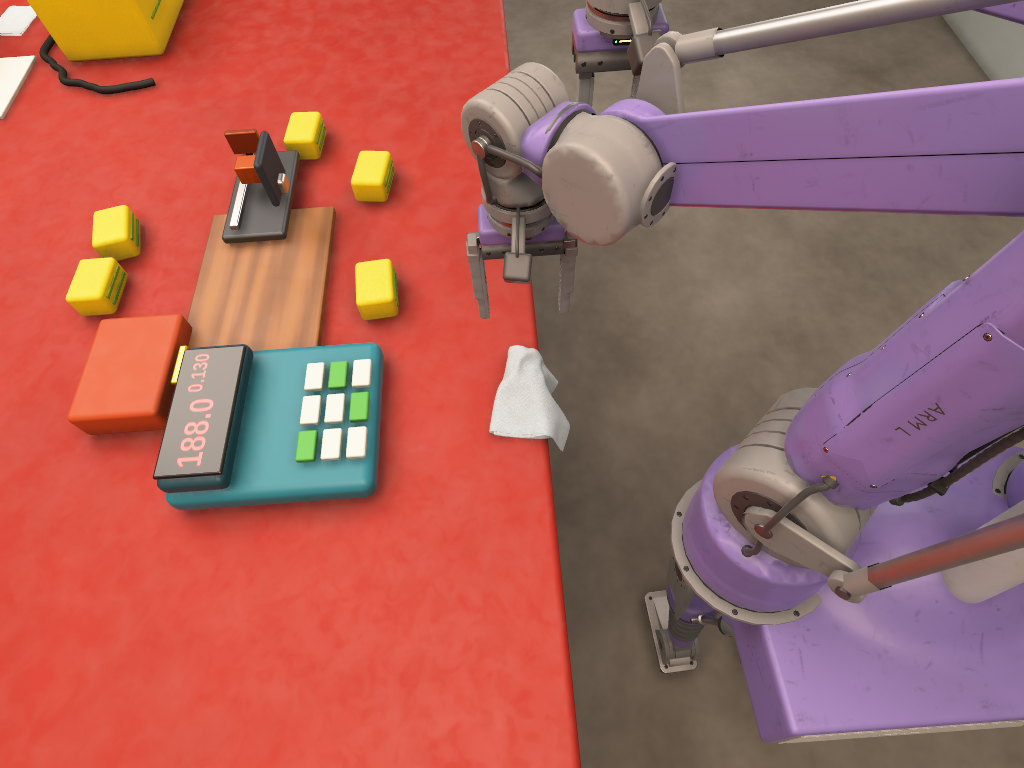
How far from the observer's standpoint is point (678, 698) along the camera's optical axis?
53.80 inches

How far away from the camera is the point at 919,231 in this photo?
6.667 feet

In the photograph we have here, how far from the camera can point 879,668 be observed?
0.583 metres

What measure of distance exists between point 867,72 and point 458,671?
2801 mm

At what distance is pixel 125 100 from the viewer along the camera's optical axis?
1321mm

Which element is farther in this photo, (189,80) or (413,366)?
(189,80)

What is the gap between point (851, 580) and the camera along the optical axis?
0.434 m

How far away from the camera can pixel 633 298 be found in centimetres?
193.7

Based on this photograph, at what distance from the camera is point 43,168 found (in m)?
1.218

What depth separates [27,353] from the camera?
989 millimetres

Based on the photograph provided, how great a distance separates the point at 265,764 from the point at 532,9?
9.927 feet

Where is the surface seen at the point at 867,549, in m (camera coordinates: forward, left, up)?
(0.611, -0.356, -0.166)

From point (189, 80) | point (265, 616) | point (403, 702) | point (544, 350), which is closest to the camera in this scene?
point (403, 702)

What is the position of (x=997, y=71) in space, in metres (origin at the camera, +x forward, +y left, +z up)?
(2.378, -1.890, 1.216)

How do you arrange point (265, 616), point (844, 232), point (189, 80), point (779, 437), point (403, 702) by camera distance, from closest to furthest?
point (779, 437)
point (403, 702)
point (265, 616)
point (189, 80)
point (844, 232)

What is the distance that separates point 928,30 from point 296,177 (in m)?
2.843

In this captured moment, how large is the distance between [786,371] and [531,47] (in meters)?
1.809

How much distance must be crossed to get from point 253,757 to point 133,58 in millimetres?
1483

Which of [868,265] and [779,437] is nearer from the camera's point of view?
[779,437]

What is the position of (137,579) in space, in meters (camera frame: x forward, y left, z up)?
(0.797, 0.489, -0.255)

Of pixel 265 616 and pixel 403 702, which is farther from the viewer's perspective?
pixel 265 616

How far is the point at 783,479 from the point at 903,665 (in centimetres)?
28.5

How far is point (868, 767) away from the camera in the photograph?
4.226 ft
